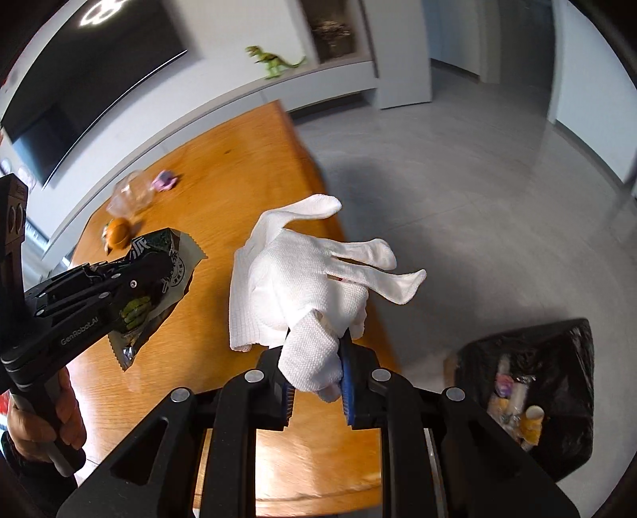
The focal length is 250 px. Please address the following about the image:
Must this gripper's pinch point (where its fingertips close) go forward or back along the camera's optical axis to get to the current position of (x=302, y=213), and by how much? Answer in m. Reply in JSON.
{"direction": "forward", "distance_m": 0.028}

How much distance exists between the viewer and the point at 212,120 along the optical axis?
103.2cm

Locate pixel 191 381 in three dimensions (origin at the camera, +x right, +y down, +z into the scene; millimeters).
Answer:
(-118, 103, 186)

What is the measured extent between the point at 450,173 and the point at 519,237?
1.244 ft

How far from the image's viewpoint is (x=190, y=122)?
3.283 ft

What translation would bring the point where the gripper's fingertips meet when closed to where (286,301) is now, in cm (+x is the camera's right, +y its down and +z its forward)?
(-1.6, -2.2, -1.9)

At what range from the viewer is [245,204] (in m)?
0.293

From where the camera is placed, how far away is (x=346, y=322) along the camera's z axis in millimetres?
103

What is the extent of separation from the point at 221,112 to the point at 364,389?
1.375 m

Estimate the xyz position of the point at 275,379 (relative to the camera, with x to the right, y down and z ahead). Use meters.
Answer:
(-0.015, 0.039, 0.080)

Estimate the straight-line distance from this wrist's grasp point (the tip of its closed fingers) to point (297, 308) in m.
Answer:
0.033

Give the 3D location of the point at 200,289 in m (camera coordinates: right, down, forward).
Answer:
(-0.127, 0.021, 0.239)

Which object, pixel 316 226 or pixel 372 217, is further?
pixel 372 217

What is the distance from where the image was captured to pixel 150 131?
1.127 meters

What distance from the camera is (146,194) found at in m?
0.385

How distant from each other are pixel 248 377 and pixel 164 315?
10.8 centimetres

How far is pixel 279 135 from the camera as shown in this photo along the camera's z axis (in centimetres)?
38.1

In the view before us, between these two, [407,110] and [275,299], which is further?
[407,110]

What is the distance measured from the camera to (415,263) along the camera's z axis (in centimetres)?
67.1

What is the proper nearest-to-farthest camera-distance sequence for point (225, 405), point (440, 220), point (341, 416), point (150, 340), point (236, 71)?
point (225, 405) → point (341, 416) → point (150, 340) → point (440, 220) → point (236, 71)

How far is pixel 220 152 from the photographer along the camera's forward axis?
1.346 ft

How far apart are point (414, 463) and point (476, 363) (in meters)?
0.377

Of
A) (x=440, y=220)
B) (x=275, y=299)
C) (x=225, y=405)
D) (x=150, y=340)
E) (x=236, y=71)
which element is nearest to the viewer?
(x=225, y=405)

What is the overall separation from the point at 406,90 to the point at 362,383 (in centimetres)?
160.3

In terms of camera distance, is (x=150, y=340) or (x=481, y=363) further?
(x=481, y=363)

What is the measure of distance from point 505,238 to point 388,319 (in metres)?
0.486

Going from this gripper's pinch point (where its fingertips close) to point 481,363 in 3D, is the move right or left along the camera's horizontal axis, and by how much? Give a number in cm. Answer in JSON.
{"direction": "right", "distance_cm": 26.5}
